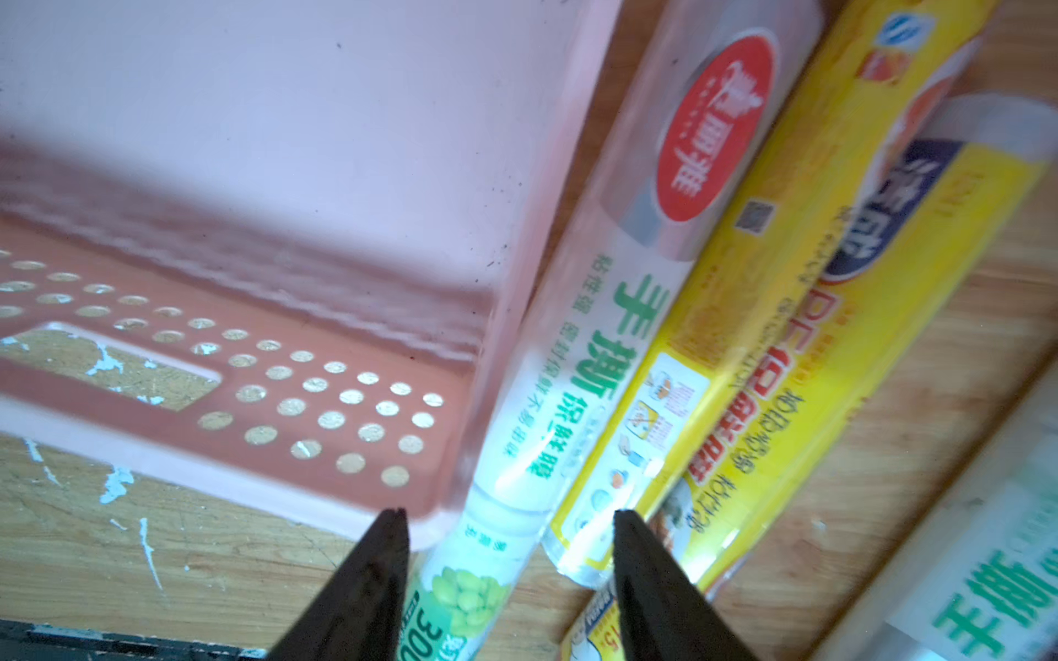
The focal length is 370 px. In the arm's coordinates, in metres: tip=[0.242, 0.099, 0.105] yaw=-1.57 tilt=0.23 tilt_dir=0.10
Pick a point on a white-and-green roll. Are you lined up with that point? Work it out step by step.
White-and-green roll: pixel (578, 389)
Where the gripper would land: (523, 439)
Error right in the image ~ 0.019 m
Error up in the image ~ 0.019 m
Image right, in the arm's axes = (cos(yaw), sin(yaw)) = (cos(-1.57), sin(-1.57)) = (0.001, -1.000)
Image up, in the arm's axes = (-sin(yaw), cos(yaw)) = (1.000, 0.001)
Move = error right * image right + error up * image up = 0.019 * (0.001, -1.000) + 0.019 * (1.000, 0.001) = (0.019, -0.019) m
Target = tip + move = (0.242, 0.099) + (0.019, -0.019) = (0.261, 0.080) m
Distance to move = sqrt(0.019**2 + (-0.019)**2) = 0.027 m
Lined up (within 0.02 m)? 0.027 >= 0.02, so no
